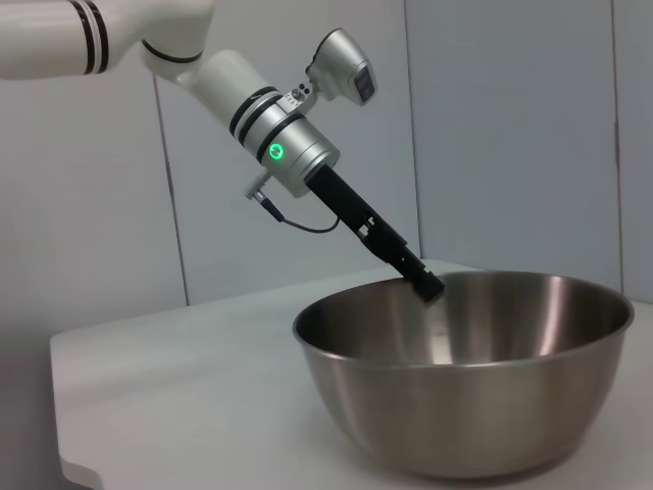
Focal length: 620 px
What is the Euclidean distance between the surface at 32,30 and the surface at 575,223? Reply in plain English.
The Euclidean distance from the surface at 32,30 to the surface at 575,223 measures 0.623 m.
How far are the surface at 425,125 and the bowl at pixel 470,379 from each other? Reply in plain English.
Taking depth into account, the surface at 425,125 and the bowl at pixel 470,379 are 0.708 m apart.
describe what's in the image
A white robot arm with a black tool on its end is reaching over a shiny metal bowl on a white table.
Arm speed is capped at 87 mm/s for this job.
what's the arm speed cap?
87 mm/s
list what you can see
A robot arm with a camera-like device and a black end tool, a cable, a metal bowl, a white tabletop and pale wall panels.
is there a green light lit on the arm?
Yes, a green ring is glowing near the end of the arm.
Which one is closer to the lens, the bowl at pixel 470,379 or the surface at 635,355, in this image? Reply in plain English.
The nearer to the camera, of the bowl at pixel 470,379 and the surface at 635,355, is the bowl at pixel 470,379.
